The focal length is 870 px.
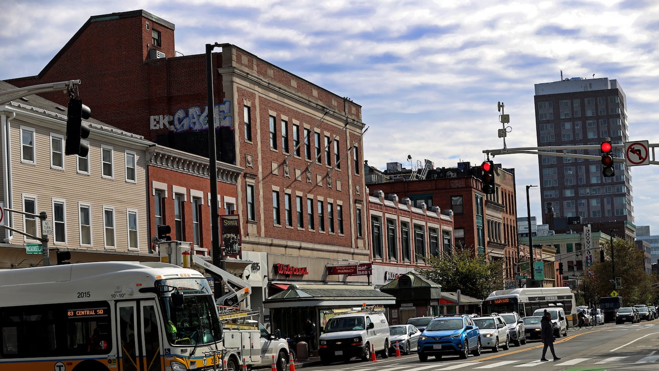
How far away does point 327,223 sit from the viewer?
50875 millimetres

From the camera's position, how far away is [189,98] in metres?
42.0

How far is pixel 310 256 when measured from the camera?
4772 centimetres

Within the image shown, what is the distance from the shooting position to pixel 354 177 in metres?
55.2

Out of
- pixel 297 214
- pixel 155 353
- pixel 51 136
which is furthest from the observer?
pixel 297 214

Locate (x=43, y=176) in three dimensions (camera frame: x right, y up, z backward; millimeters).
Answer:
(-9803, 306, -29906)

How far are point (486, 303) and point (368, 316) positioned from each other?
78.6 feet

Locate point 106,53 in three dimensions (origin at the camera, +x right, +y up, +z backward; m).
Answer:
(-11.12, 6.56, -43.53)

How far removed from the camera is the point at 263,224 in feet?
142

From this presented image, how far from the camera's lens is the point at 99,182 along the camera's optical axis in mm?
32719

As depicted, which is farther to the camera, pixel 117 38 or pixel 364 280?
pixel 364 280

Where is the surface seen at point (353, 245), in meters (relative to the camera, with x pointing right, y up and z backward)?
(1.52, -3.75, -54.34)

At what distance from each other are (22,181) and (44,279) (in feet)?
33.8

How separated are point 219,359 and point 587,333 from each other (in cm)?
4164

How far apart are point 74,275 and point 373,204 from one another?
40.8 metres

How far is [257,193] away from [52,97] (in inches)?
457

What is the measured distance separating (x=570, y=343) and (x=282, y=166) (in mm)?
16828

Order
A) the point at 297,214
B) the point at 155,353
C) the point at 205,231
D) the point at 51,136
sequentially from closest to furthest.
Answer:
the point at 155,353 < the point at 51,136 < the point at 205,231 < the point at 297,214

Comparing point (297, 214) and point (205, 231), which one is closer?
point (205, 231)

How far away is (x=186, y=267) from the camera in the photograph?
2472cm

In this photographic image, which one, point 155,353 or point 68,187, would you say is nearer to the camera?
point 155,353

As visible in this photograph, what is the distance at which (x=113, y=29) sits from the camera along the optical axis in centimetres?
4359

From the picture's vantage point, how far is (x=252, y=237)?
137 ft
